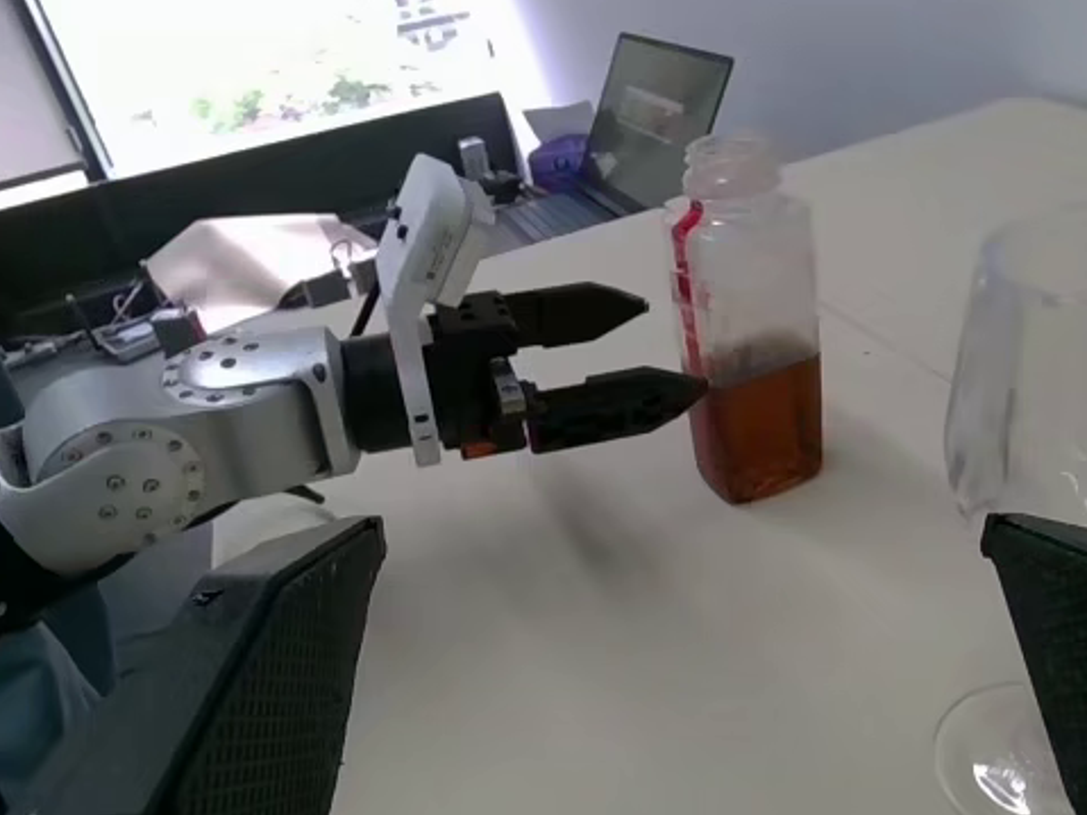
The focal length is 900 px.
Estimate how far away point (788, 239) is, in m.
0.337
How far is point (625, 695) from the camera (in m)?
0.331
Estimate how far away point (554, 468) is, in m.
0.454
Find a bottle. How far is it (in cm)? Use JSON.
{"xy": [745, 284], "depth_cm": 34.6}
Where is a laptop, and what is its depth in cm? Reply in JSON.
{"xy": [622, 164], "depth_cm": 118.4}
